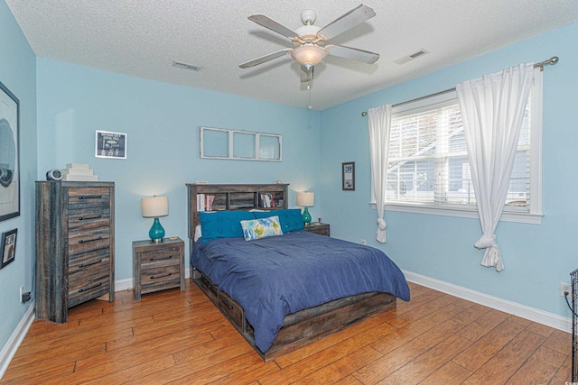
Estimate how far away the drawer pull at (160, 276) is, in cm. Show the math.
Edge pixels: (149, 278), (172, 274)
True span ≈ 27.4 cm
Span in the image = √((172 − 149)² + (278 − 274)²) = 23 px
Focal length ≈ 290 px
Distance from the camera = focal length × true span ÷ span in the image = 290 × 27.4 ÷ 23 = 345.5 cm
